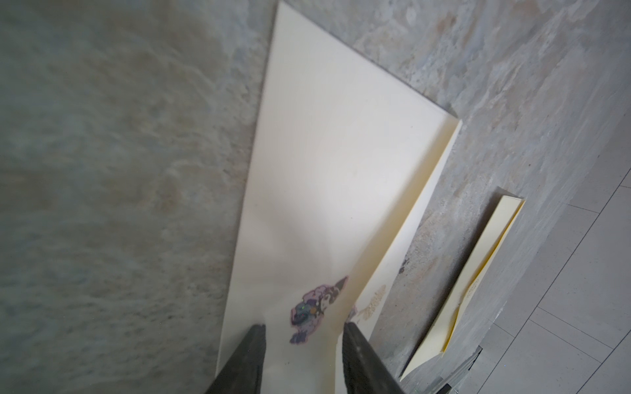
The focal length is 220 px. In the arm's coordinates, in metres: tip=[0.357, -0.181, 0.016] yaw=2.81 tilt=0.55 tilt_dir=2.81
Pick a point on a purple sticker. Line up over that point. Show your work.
Purple sticker: at (315, 309)
Spot straight below the gripper: (290, 317)
Error right in the image ≈ 0.014 m
Error up in the image ≈ -0.004 m
Image right, in the arm's axes = (cos(yaw), sin(yaw)) = (cos(2.81), sin(2.81)) = (-0.946, 0.326)
Image up, in the arm's axes = (-sin(yaw), cos(yaw)) = (-0.326, -0.946)
Move = error right × image right + error up × image up = 0.014 × (-0.946, 0.326) + (-0.004) × (-0.326, -0.946) = (-0.012, 0.008) m
Goal = tip + move = (0.357, -0.181) + (-0.012, 0.008) = (0.345, -0.173) m
Distance to move = √((-0.012)² + 0.008²) = 0.014 m
Lined up before moving (within 0.02 m)? 0.014 < 0.02, so yes
